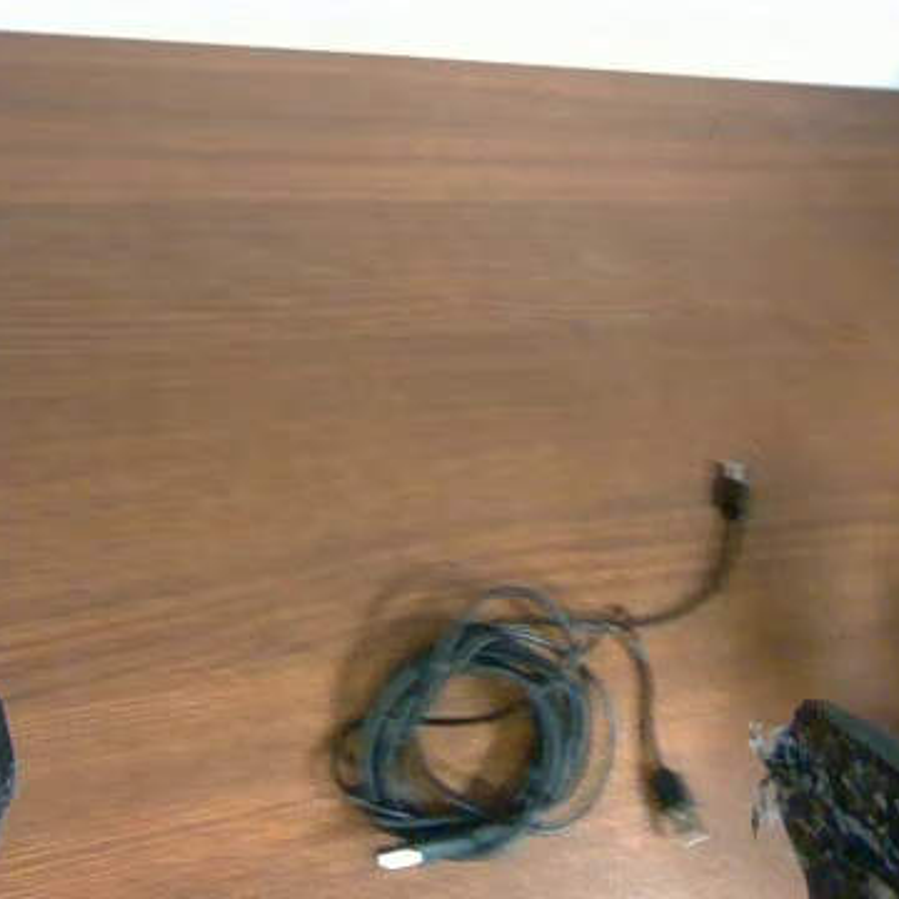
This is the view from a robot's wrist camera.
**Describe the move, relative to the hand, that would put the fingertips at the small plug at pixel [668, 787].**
Go 11.9 cm to the right, 23.2 cm down and 19.7 cm forward.

